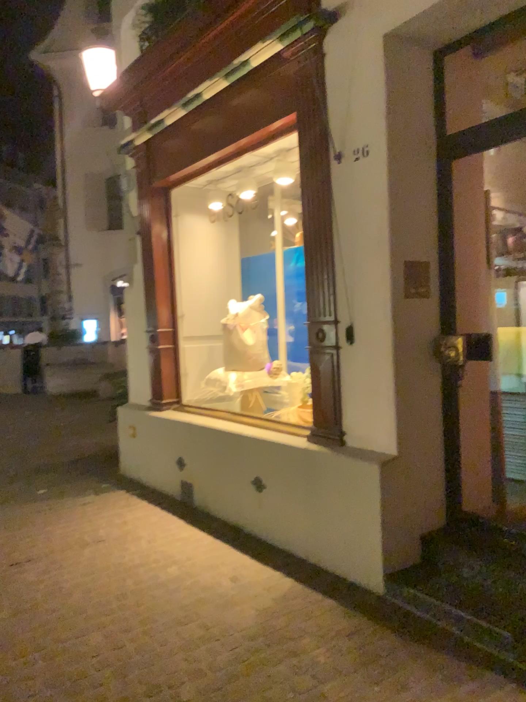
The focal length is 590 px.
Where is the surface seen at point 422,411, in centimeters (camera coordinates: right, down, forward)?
(88, 38, 324)

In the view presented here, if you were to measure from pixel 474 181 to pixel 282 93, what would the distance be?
1.34 metres

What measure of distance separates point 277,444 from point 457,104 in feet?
7.75

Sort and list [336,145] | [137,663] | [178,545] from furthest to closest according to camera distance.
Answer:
[178,545]
[336,145]
[137,663]

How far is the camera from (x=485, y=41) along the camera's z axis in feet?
10.1

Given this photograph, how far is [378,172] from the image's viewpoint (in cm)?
310

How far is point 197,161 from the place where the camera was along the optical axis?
4.80 meters

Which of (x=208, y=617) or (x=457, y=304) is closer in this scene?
(x=208, y=617)

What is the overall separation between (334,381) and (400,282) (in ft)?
2.68

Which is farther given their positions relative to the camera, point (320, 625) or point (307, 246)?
point (307, 246)

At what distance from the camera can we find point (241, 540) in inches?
155

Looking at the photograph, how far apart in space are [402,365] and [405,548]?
980mm

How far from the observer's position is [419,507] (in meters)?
3.22

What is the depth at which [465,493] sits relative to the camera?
3.54 m

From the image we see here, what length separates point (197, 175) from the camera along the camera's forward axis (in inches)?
193

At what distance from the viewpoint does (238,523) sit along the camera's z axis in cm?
424

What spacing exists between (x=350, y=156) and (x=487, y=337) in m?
1.32

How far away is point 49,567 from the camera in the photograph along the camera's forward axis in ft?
12.0

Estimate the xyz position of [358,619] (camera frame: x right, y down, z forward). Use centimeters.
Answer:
(47, 132, 281)

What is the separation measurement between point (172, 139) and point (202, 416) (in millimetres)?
2352

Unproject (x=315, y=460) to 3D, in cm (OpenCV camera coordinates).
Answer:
(32, 70, 352)

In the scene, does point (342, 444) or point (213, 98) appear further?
point (213, 98)

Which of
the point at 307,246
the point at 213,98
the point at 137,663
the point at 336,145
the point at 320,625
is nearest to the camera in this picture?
the point at 137,663
